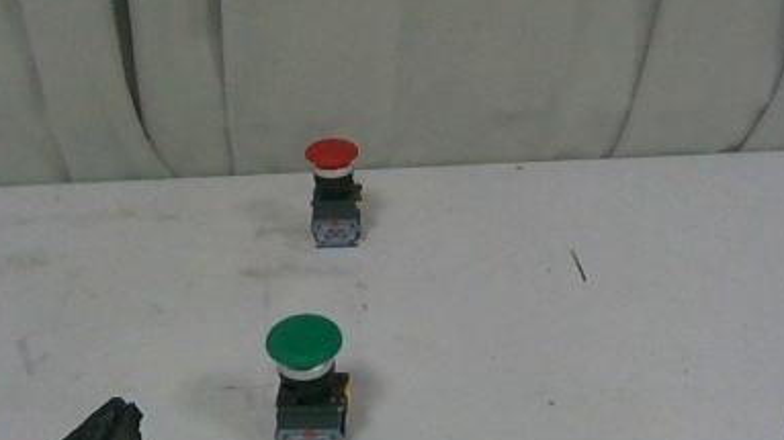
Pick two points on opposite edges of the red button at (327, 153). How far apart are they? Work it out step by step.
True size ≈ 3.8 cm
Edge pixels: (306, 153), (359, 153)
Size in pixels = 359 - 306 = 53 px
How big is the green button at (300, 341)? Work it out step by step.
True size ≈ 3.6 cm
Edge pixels: (267, 341), (340, 341)
Size in pixels = 340 - 267 = 73 px
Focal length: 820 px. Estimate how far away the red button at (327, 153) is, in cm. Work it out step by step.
Depth = focal length × true size / size in pixels = 820 × 3.8 / 53 = 58.8 cm
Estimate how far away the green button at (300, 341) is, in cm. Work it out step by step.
Depth = focal length × true size / size in pixels = 820 × 3.6 / 73 = 40.4 cm
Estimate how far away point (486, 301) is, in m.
0.547
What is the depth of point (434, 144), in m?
0.695
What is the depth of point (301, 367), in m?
0.392
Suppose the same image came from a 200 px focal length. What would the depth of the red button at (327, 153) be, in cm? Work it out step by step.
Depth = focal length × true size / size in pixels = 200 × 3.8 / 53 = 14.3 cm
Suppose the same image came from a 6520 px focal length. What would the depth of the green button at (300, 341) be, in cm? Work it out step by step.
Depth = focal length × true size / size in pixels = 6520 × 3.6 / 73 = 321.5 cm
